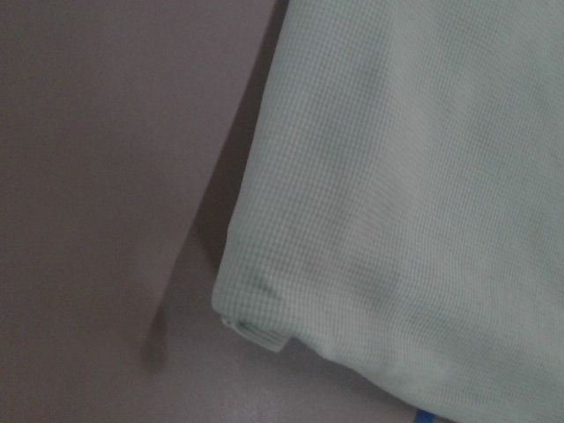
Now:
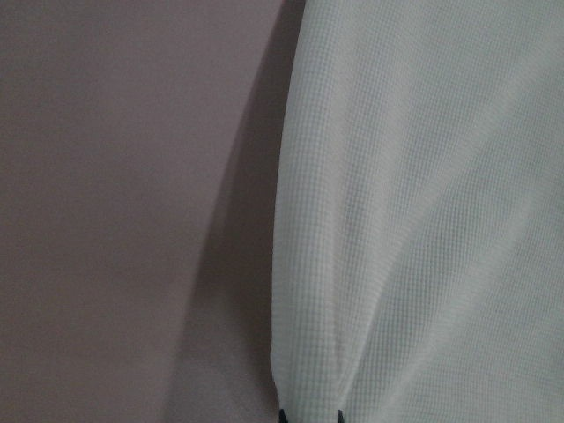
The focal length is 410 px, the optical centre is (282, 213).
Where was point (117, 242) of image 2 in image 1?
[140, 124]
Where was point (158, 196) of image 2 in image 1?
[183, 78]
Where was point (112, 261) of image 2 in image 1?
[135, 143]
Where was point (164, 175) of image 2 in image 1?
[190, 57]
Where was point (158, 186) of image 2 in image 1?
[184, 67]
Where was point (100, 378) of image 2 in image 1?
[121, 264]
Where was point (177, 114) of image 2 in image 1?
out of view
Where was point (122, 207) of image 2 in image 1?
[145, 87]
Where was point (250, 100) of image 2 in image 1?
out of view
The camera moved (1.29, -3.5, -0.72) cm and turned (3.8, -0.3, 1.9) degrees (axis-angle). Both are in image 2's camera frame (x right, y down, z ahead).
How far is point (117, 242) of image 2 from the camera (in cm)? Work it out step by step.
In image 1: (140, 124)
Lens distortion: small
Corrected for the turn = (140, 124) rotated by (-3.8, 0.3, -1.9) degrees = (142, 157)
Parallax in y = 157 − 242 = -85 px
Pixels from centre = 157 − 213 = -56 px
Depth = (focal length × move down − pixels from centre × move ahead) / parallax = (410 × (-3.5) − (-56) × (-0.72)) / (-85) = (-1435 − 40.32) / (-85) = -1475.32 / (-85) = 17.4 cm
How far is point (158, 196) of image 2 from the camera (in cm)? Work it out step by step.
In image 1: (183, 78)
Lens distortion: small
Corrected for the turn = (183, 78) rotated by (-3.8, 0.3, -1.9) degrees = (183, 111)
Parallax in y = 111 − 196 = -85 px
Pixels from centre = 111 − 213 = -102 px
Depth = (focal length × move down − pixels from centre × move ahead) / parallax = (410 × (-3.5) − (-102) × (-0.72)) / (-85) = (-1435 − 73.44) / (-85) = -1508.44 / (-85) = 17.7 cm
